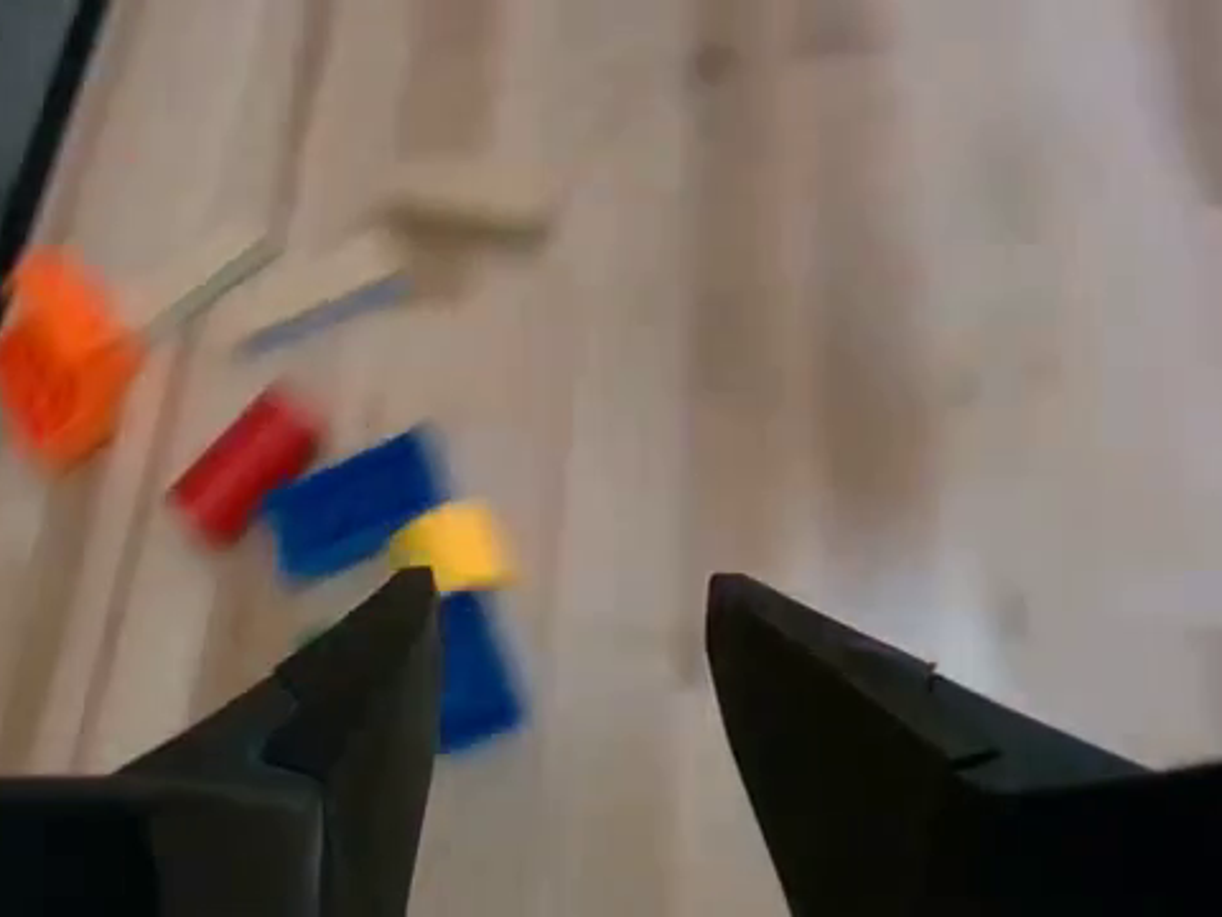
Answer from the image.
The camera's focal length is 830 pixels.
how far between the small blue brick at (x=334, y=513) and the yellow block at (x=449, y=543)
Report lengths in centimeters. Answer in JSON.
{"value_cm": 4.4}
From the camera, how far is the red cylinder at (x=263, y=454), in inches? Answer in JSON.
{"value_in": 11.9}
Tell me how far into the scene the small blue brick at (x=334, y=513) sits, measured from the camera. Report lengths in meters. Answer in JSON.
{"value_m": 0.291}
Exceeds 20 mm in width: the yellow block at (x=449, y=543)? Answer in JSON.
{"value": true}
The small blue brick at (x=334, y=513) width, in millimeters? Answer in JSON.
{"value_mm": 35}
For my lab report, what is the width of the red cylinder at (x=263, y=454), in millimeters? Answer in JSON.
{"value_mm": 27}
